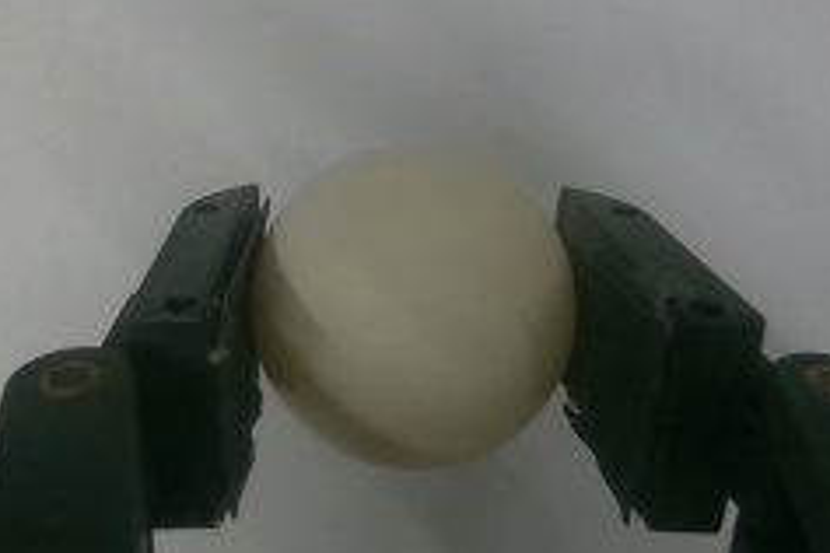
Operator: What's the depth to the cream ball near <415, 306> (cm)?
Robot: 8.3 cm
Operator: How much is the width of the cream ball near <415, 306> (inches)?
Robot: 1.5 in
